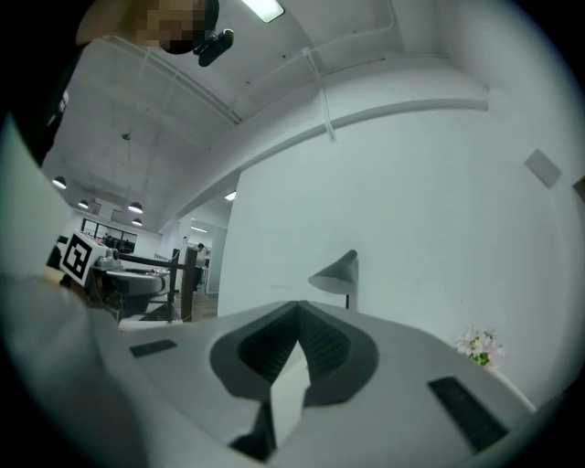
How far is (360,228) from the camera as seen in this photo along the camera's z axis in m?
0.611

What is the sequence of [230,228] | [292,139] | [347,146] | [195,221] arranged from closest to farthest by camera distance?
[347,146]
[292,139]
[230,228]
[195,221]

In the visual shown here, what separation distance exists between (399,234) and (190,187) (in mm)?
3573

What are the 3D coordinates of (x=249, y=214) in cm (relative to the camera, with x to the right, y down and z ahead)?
(-38.9, -15.0, 108.2)

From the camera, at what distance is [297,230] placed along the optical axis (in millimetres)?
794

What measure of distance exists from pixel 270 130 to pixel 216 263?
445.1 cm

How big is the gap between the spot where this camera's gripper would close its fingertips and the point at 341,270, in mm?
310

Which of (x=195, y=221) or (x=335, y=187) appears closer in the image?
(x=335, y=187)

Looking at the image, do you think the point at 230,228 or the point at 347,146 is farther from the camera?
the point at 230,228

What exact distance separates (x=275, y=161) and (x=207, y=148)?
2.865 m

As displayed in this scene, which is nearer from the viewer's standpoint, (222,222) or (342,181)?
(342,181)

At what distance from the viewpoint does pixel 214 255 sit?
4.260m

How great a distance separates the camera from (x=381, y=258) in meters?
0.531

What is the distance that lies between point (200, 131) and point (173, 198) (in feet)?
9.891

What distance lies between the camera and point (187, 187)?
8.898 feet

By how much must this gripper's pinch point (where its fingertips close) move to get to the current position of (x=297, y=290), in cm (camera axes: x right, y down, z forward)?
(0.5, 25.0, 58.8)

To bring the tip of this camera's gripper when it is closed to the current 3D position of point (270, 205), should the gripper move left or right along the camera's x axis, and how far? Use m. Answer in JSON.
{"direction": "left", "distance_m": 0.195}

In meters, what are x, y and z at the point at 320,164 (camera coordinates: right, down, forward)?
(0.146, -0.439, 0.835)

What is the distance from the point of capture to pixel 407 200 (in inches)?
20.53

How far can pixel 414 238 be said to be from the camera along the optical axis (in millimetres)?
475

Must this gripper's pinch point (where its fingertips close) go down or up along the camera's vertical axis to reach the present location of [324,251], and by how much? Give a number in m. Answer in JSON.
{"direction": "down", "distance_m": 0.042}

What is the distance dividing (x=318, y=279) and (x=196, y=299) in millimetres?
4408

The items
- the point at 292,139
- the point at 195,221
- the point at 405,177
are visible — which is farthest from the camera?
the point at 195,221

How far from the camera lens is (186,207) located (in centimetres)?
252.6

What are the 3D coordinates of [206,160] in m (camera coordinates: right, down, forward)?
(-1.968, -1.554, 2.443)

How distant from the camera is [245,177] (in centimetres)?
130.5

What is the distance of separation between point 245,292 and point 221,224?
4853 mm
